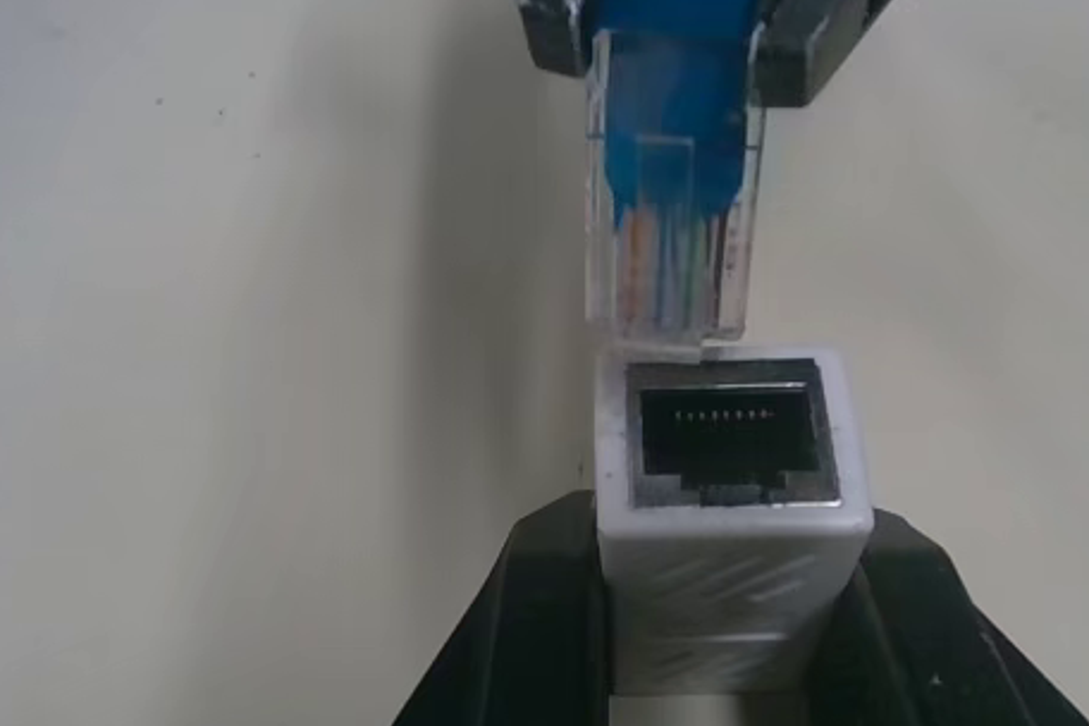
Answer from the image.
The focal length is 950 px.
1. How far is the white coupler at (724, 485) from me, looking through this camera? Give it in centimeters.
7.4
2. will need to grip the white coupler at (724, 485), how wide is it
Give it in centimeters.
2.1
